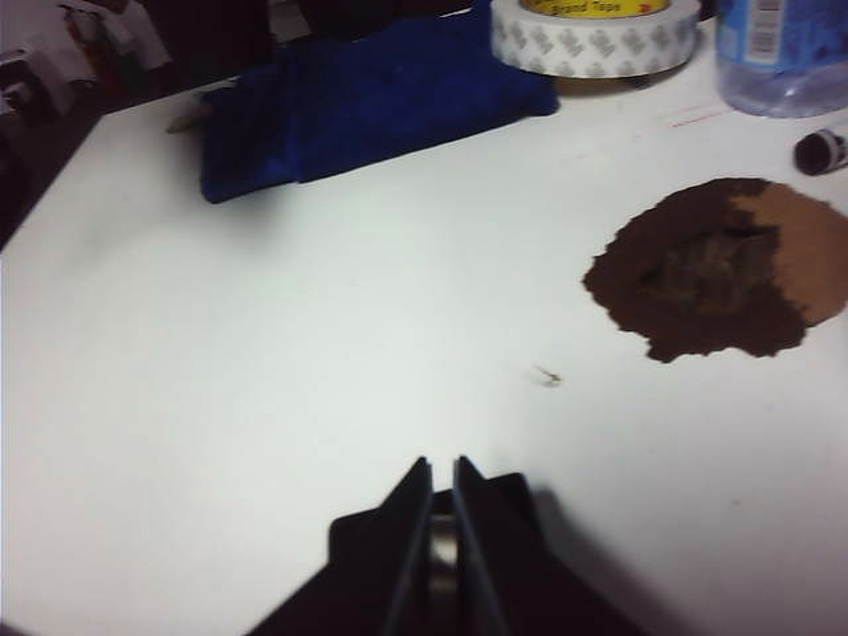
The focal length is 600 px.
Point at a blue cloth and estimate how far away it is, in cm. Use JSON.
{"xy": [358, 101], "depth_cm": 34.0}
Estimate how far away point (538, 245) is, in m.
0.24
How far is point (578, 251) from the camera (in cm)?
23.1
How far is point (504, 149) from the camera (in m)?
0.30
